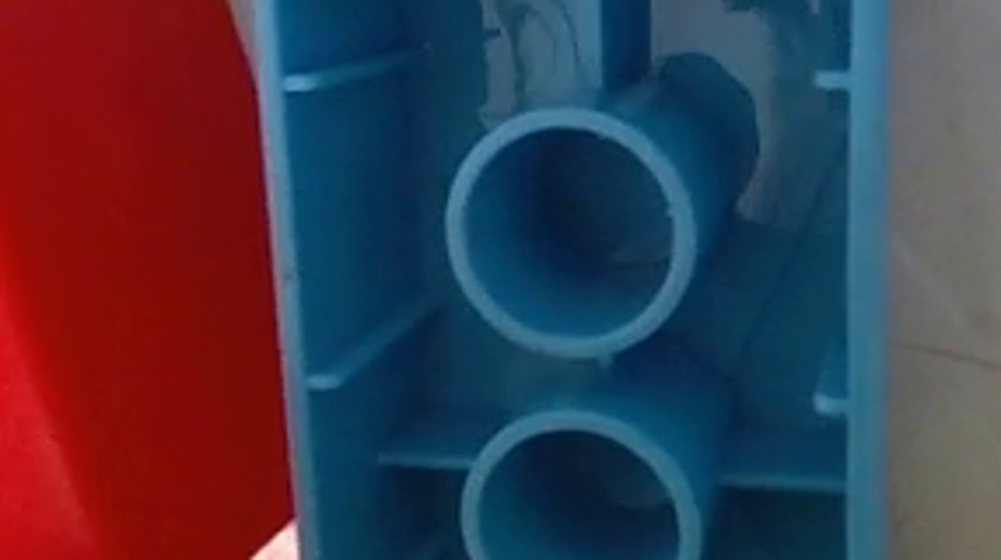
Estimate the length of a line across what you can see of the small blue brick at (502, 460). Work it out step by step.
Real size ~ 3.0 cm
Edges: (299, 460), (876, 460)
Apparent size = 876 - 299 = 577 px
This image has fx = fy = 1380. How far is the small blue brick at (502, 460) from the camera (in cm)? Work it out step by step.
Distance = focal length * real size / apparent size = 1380 * 3.0 / 577 = 7.2 cm
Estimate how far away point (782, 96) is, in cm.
7.9
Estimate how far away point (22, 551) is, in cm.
7.3
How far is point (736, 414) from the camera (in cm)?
8.0
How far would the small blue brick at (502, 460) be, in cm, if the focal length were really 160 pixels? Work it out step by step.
Distance = focal length * real size / apparent size = 160 * 3.0 / 577 = 0.8 cm
